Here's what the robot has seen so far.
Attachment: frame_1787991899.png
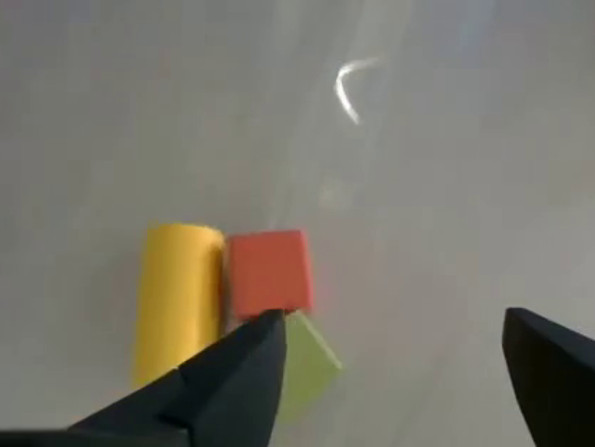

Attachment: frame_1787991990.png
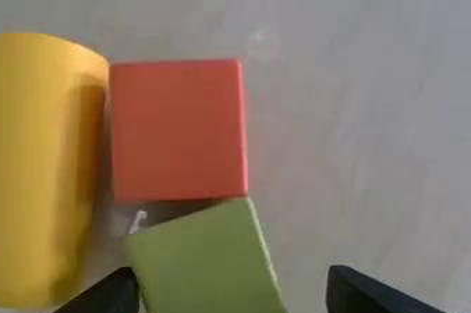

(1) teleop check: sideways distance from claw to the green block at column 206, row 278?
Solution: 0.9 cm left.
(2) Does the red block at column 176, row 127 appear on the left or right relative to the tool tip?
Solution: Left.
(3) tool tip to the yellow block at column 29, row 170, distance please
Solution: 5.6 cm.
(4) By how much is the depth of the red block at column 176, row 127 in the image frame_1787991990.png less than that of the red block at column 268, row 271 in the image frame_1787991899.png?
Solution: 7.1 cm.
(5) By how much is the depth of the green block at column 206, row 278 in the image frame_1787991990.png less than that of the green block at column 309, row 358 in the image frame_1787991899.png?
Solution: 6.5 cm.
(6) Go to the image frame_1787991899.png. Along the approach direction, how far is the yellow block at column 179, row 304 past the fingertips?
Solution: 4.8 cm.
